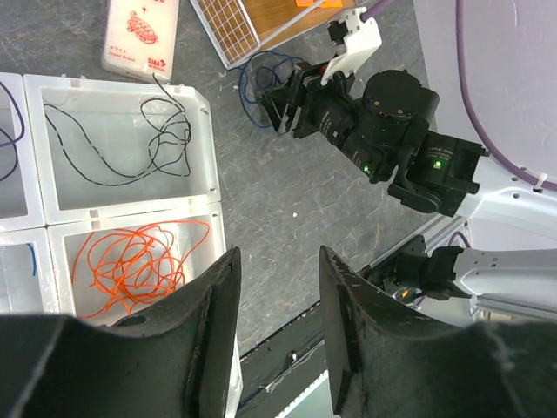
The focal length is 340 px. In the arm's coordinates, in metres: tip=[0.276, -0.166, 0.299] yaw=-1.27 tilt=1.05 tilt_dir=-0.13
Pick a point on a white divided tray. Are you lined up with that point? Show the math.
White divided tray: at (103, 106)
Going straight down, the gripper lands at: (132, 236)
Offset right in the picture ≈ -0.034 m
Offset up in the picture ≈ 0.132 m
Picture right, in the arm's axes = (cos(yaw), sin(yaw)) = (cos(-1.27), sin(-1.27)) = (0.296, -0.955)
Picture up, in the arm's axes = (-sin(yaw), cos(yaw)) = (0.955, 0.296)
Move = offset right × picture right + offset up × picture up = -0.034 × (0.296, -0.955) + 0.132 × (0.955, 0.296) = (0.116, 0.072) m
Target = tip + move = (0.276, -0.166) + (0.116, 0.072) = (0.392, -0.094) m
Length of the move = √(0.116² + 0.072²) = 0.137 m
Lined up (within 0.02 m)? 0.137 ≥ 0.02, so no
